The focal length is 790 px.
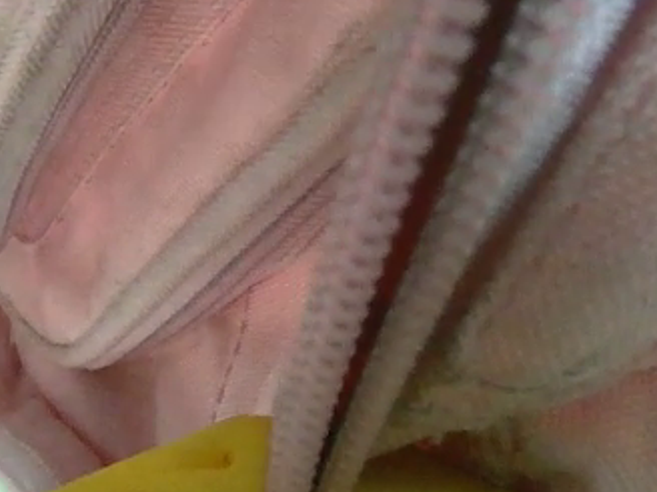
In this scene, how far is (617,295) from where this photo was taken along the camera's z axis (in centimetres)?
6.4

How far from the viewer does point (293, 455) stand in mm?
66

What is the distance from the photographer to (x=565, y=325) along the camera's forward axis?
0.216 ft

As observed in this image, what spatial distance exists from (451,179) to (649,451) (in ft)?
0.12

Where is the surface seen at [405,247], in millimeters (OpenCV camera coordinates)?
(6, 0, 58)

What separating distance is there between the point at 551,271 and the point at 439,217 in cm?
1.2

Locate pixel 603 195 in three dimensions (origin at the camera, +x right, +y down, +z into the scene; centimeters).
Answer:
(2.0, -0.4, 5.9)

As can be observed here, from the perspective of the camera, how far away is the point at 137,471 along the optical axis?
0.255ft

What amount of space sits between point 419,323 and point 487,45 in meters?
0.02

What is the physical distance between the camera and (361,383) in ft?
0.21

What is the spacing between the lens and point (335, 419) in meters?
0.07

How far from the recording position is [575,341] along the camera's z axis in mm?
67

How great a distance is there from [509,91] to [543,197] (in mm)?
11

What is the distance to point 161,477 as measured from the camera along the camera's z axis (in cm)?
7.7

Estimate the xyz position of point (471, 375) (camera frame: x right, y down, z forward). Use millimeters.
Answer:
(12, 11, 68)

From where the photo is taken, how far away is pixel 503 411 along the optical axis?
2.83 inches
